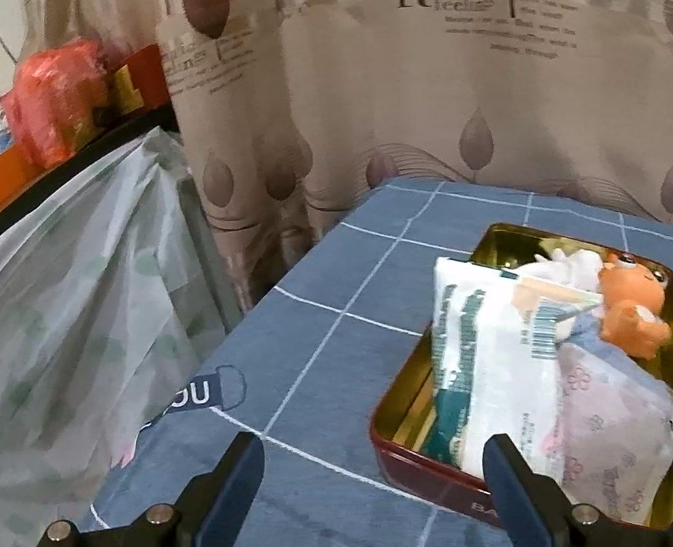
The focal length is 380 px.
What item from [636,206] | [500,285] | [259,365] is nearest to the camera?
[500,285]

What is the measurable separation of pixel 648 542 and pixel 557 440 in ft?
0.322

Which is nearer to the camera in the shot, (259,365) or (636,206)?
(259,365)

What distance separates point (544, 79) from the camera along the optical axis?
359 millimetres

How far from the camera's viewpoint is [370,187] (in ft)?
1.988

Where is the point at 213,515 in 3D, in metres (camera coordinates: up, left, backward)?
(-0.052, 0.029, -0.068)

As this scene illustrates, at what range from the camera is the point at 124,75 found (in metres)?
0.585

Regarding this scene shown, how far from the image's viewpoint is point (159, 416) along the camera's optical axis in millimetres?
260

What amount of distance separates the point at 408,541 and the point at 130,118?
784 mm

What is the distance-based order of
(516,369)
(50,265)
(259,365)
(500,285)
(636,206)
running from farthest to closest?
(50,265)
(636,206)
(259,365)
(500,285)
(516,369)

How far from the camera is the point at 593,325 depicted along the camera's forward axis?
0.207 meters

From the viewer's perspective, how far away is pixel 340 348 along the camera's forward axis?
0.957 ft

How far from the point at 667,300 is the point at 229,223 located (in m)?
0.589

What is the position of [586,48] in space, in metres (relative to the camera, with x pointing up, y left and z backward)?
(0.274, -0.269, -0.307)

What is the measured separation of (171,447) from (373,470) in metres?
0.149

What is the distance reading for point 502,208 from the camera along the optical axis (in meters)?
0.431

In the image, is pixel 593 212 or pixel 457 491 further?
pixel 593 212

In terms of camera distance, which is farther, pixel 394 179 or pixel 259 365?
pixel 394 179

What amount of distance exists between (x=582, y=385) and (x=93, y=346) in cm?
69.3

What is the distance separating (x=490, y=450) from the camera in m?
0.095

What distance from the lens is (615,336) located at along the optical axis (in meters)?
0.199

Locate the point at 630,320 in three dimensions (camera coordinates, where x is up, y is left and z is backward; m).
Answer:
(-0.023, -0.190, -0.191)

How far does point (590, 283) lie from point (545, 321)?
0.144 m
